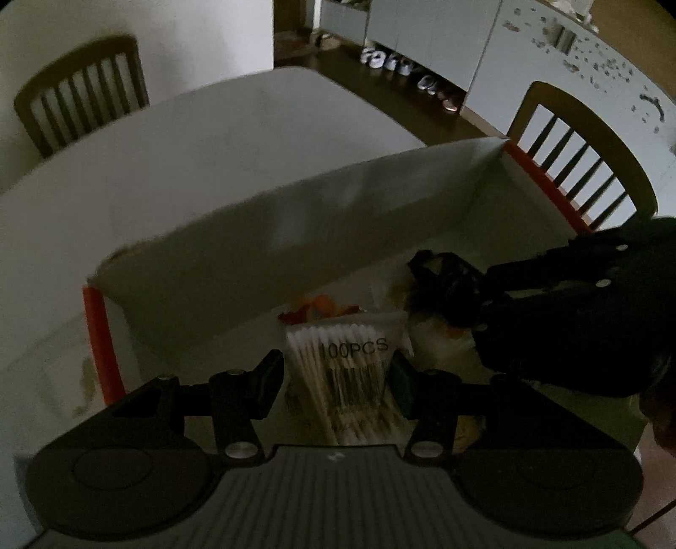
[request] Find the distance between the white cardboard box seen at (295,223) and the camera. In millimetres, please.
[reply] 165 mm.
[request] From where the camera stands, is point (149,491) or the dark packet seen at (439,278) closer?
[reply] Point (149,491).
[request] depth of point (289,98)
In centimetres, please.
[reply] 37.3 cm.
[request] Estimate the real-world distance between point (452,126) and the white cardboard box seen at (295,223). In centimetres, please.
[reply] 193.2 cm.
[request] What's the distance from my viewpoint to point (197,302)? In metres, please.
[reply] 0.170 m.
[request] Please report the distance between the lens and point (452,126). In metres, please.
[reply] 1.691 m.
